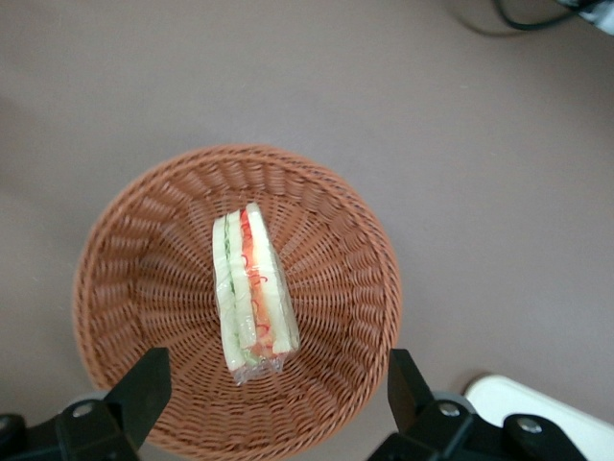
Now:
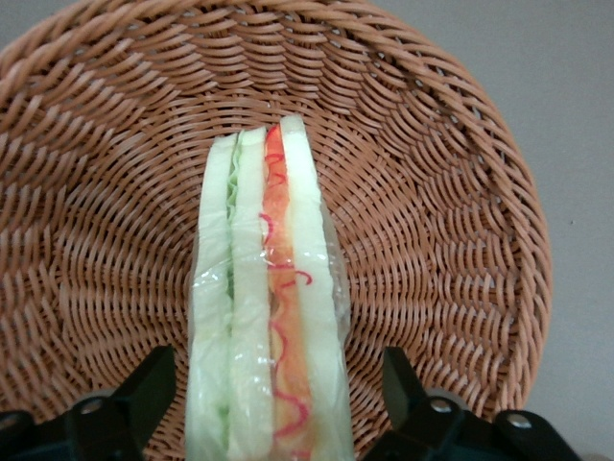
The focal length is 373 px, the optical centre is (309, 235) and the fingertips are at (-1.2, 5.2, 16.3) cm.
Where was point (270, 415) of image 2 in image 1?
[256, 333]
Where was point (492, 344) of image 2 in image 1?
[378, 303]
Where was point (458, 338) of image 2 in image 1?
[365, 305]
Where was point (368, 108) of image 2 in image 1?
[291, 191]
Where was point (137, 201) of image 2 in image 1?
[177, 258]
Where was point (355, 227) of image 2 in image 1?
[296, 253]
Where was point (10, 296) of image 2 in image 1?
[113, 323]
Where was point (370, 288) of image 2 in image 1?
[311, 285]
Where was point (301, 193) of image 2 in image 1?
[259, 242]
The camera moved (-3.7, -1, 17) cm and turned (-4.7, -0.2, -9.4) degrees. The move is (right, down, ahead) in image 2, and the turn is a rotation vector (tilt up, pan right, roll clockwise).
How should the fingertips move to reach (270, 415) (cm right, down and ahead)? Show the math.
Same point in image 1: (256, 333)
Lens distortion: small
With the camera's turn undone = (256, 333) rotated by (4.7, 0.2, 9.4) degrees = (246, 291)
Disparity in y = 291 - 415 = -124 px
Pixels from centre = 291 - 235 = 56 px
Depth = (focal length * move down - pixels from centre * move ahead) / disparity = (373 * (-1) - 56 * 17) / (-124) = (-373 - 952) / (-124) = -1325 / (-124) = 10.7 cm
Right of the camera = (x - centre x) * depth / focal length = (270 - 309) * 10.7 / 373 = -1.1 cm
Down from the camera = (y - centre y) * depth / focal length = (415 - 235) * 10.7 / 373 = 5.2 cm
Offset = (right, down, depth) - fingertips = (-1.1, 5.2, 10.7) - (-1.2, 5.2, 16.3) = (0.1, 0.0, -5.6) cm
Is that point where the fingertips would close? no
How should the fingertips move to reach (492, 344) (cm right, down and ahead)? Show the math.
Same point in image 1: (378, 303)
Lens distortion: small
With the camera's turn undone = (378, 303) rotated by (4.7, 0.2, 9.4) degrees = (369, 282)
Disparity in x = 369 - 492 = -123 px
Pixels from centre = 369 - 309 = 60 px
Depth = (focal length * move right - pixels from centre * move ahead) / disparity = (373 * (-3.7) - 60 * 17) / (-123) = (-1380.1 - 1020) / (-123) = -2400.1 / (-123) = 19.5 cm
Right of the camera = (x - centre x) * depth / focal length = (492 - 309) * 19.5 / 373 = 9.6 cm
Down from the camera = (y - centre y) * depth / focal length = (344 - 235) * 19.5 / 373 = 5.7 cm
Offset = (right, down, depth) - fingertips = (9.6, 5.7, 19.5) - (-1.2, 5.2, 16.3) = (10.8, 0.5, 3.2) cm
Is that point where the fingertips would close? no
